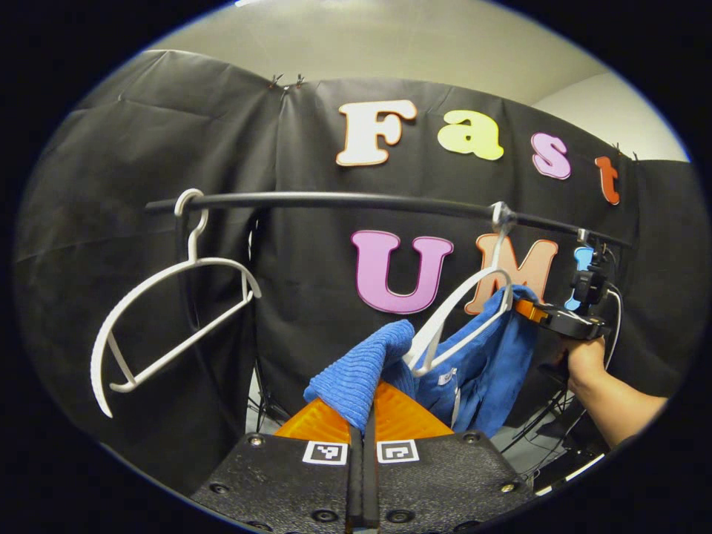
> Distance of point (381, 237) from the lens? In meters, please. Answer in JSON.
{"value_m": 0.688}
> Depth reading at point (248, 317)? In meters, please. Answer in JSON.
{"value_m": 0.696}
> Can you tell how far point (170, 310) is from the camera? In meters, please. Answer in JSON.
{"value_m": 0.418}
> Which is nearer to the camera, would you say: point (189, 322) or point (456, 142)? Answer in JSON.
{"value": "point (189, 322)"}
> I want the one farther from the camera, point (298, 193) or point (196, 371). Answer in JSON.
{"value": "point (196, 371)"}
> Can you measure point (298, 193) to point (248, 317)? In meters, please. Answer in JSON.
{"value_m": 0.622}
